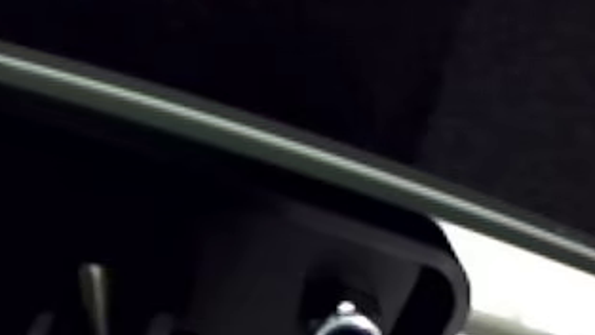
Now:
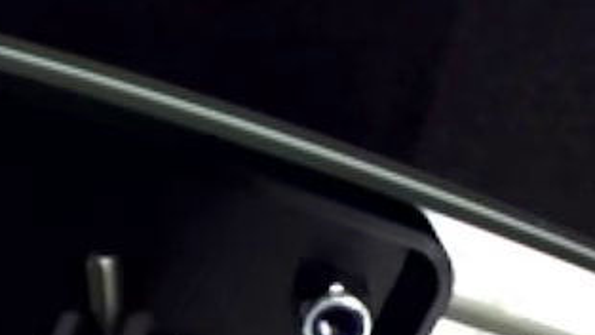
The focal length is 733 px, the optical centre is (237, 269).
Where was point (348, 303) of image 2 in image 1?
[359, 322]
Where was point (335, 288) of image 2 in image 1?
[345, 307]
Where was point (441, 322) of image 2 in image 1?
out of view
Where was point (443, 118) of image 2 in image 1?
[450, 110]
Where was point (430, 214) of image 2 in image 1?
[445, 225]
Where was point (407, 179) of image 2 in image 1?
[420, 187]
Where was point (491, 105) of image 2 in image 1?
[498, 96]
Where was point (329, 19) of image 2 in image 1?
[334, 11]
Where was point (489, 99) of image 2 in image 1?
[496, 90]
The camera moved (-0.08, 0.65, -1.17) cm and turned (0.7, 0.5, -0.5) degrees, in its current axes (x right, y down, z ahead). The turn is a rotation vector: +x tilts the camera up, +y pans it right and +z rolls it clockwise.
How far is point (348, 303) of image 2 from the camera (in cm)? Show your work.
Same point in image 1: (359, 322)
Lens distortion: small
Without the rotation = (359, 322) rotated by (-0.7, -0.5, 0.5) degrees = (352, 332)
Shift in y = 332 - 303 = 29 px
Pixels from centre = 332 - 269 = 63 px
Depth = (focal length * move down - pixels from centre * move ahead) / shift = (733 * 0.65 - 63 * (-1.17)) / 29 = (476.45 - (-73.71)) / 29 = 550.16 / 29 = 19.0 cm
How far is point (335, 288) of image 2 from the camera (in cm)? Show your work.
Same point in image 1: (345, 307)
Lens distortion: small
Without the rotation = (345, 307) rotated by (-0.7, -0.5, 0.5) degrees = (338, 317)
Shift in y = 317 - 288 = 29 px
Pixels from centre = 317 - 269 = 48 px
Depth = (focal length * move down - pixels from centre * move ahead) / shift = (733 * 0.65 - 48 * (-1.17)) / 29 = (476.45 - (-56.16)) / 29 = 532.61 / 29 = 18.4 cm
